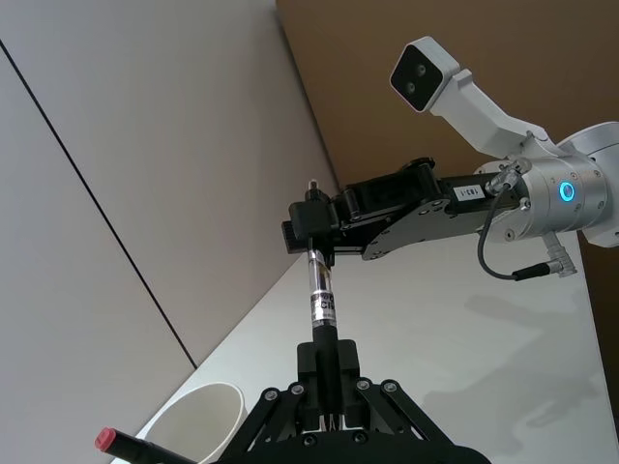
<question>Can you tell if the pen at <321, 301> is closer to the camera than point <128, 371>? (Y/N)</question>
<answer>Y</answer>
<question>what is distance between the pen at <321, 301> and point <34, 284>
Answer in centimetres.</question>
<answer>39.6 cm</answer>
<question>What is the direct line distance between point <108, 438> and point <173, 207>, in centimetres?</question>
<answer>37.2 cm</answer>
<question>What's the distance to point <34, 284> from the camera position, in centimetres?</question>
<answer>41.9 cm</answer>
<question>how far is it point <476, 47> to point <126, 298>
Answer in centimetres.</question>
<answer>68.8 cm</answer>
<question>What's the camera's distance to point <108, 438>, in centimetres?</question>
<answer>25.5 cm</answer>
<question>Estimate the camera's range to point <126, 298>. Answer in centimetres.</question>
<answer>50.2 cm</answer>
